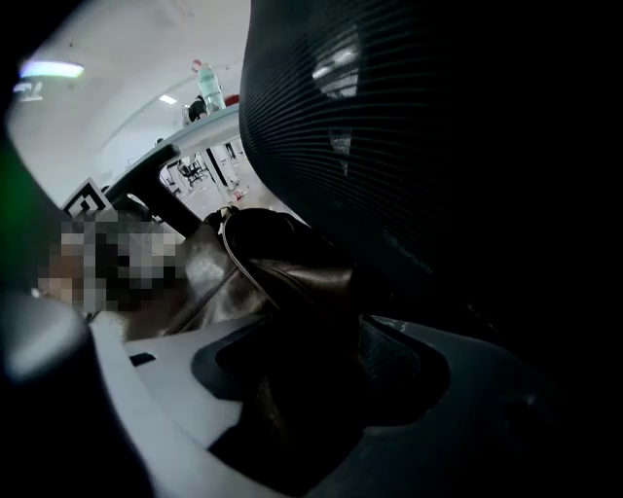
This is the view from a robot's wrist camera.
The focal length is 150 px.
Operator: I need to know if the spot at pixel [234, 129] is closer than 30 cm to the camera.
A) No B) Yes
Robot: A
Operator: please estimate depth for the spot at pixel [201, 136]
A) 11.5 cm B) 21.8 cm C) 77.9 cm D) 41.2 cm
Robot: D
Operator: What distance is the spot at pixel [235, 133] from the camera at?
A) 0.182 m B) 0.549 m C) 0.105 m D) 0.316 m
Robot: B
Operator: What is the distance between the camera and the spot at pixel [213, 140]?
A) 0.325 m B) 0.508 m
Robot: B
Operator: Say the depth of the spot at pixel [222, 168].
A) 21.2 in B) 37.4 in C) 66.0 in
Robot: C
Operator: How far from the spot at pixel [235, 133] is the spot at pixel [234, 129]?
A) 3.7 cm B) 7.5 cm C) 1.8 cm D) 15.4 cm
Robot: B
